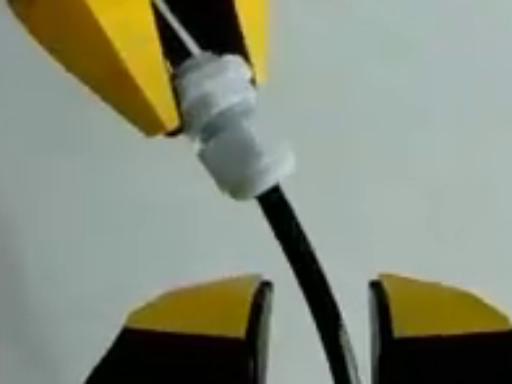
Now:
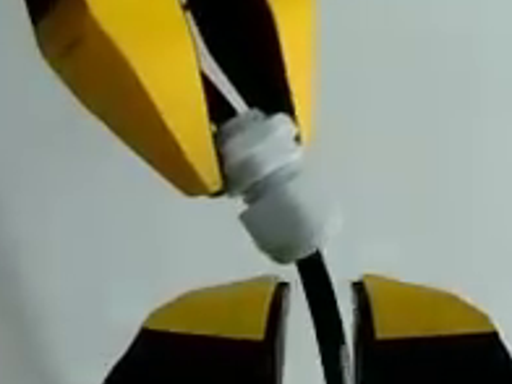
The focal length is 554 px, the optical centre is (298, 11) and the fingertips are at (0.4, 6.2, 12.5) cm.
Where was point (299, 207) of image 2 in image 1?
[253, 143]
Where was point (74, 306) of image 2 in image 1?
[72, 301]
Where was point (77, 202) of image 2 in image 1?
[71, 195]
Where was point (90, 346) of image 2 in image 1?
[84, 341]
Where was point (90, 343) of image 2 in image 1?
[84, 339]
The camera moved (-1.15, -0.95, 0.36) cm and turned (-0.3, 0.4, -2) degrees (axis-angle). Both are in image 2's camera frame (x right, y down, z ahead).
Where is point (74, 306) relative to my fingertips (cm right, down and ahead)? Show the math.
Match in image 1: (72, 301)
Lens distortion: too large to triangulate
Estimated depth ≈ 21.9 cm
Right of the camera ≈ -10.6 cm
Down from the camera ≈ 14.0 cm
Offset = (right, down, depth) - fingertips = (-10.6, 14.0, 21.9) - (0.4, 6.2, 12.5) = (-11.0, 7.8, 9.4) cm
Would closing now pinch that exact spot? no
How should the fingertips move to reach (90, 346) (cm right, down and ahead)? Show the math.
Match in image 1: (84, 341)
Lens distortion: too large to triangulate
Estimated depth ≈ 20.8 cm
Right of the camera ≈ -9.6 cm
Down from the camera ≈ 15.4 cm
Offset = (right, down, depth) - fingertips = (-9.6, 15.4, 20.8) - (0.4, 6.2, 12.5) = (-10.0, 9.2, 8.3) cm
Would closing now pinch that exact spot? no
